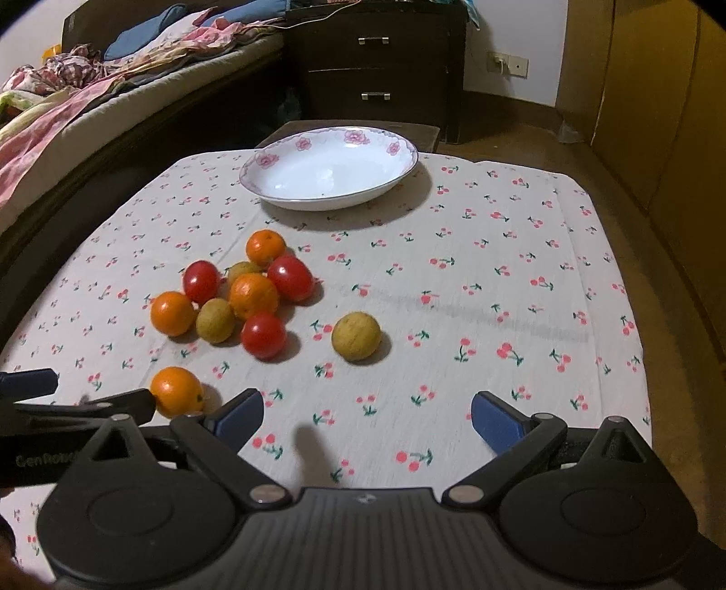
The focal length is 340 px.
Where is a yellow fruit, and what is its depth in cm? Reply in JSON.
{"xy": [356, 332], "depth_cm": 19.3}
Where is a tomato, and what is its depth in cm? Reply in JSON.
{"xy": [263, 336], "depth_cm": 19.7}
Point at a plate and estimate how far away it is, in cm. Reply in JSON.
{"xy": [326, 169], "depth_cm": 36.1}
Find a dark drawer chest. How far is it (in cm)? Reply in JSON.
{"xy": [376, 60], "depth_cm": 83.0}
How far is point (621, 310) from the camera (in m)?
0.21
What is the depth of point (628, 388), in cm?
17.5
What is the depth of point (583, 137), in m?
0.88
